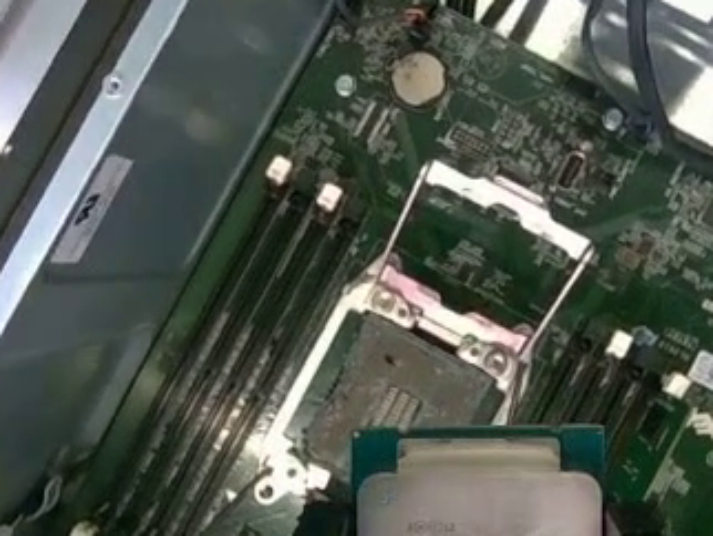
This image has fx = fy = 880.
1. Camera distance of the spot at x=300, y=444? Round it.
0.33 m
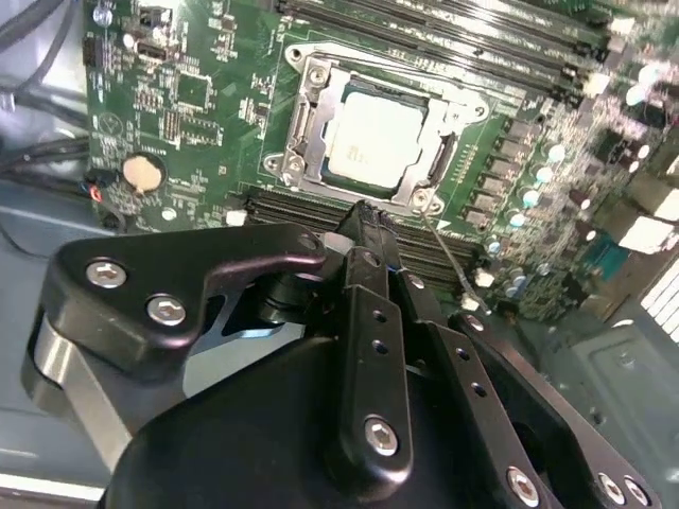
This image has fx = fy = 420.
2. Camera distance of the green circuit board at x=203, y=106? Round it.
0.21 m
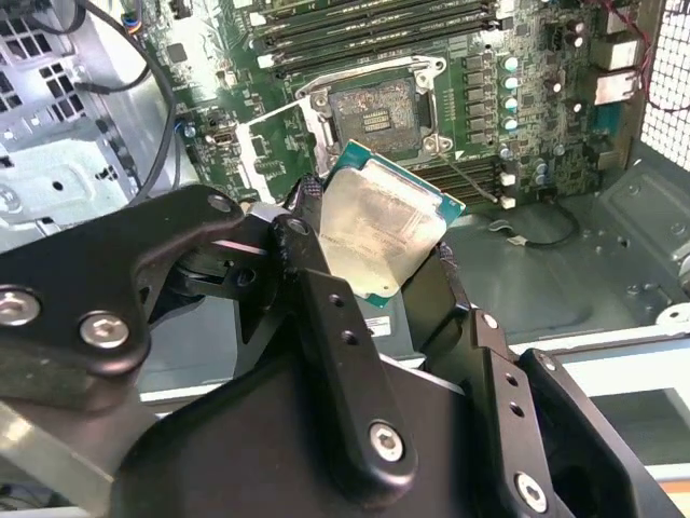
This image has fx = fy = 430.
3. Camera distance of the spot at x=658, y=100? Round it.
0.25 m
